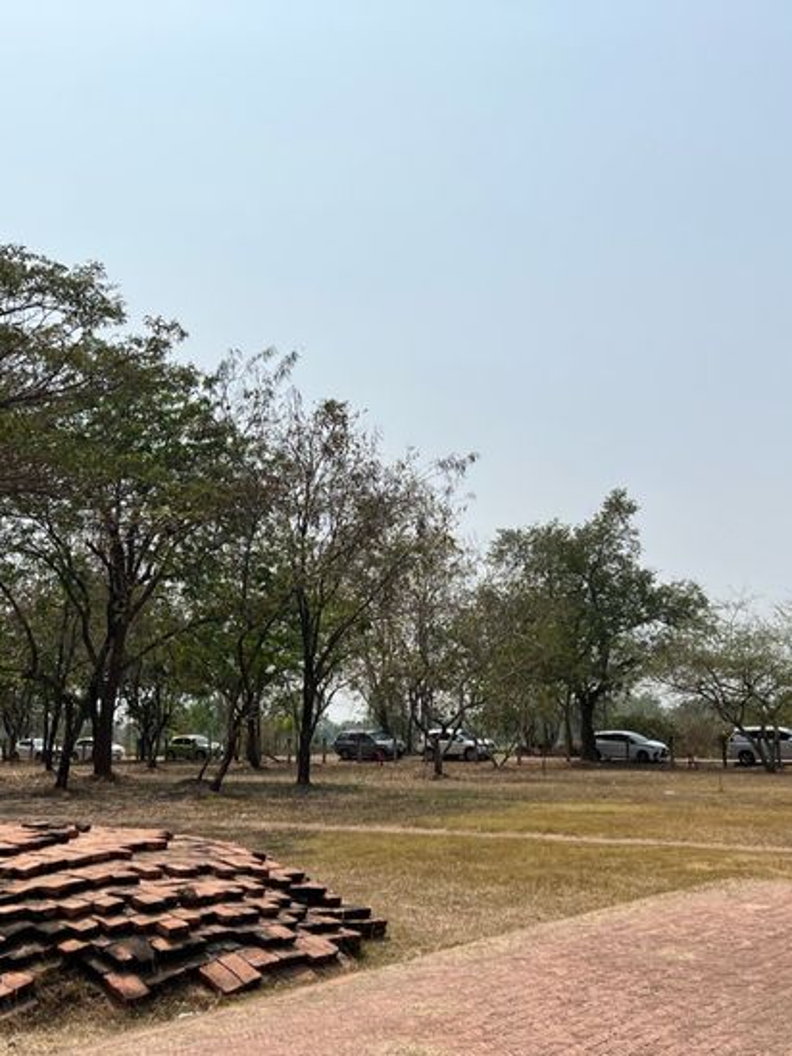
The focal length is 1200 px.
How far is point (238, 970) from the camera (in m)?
8.188
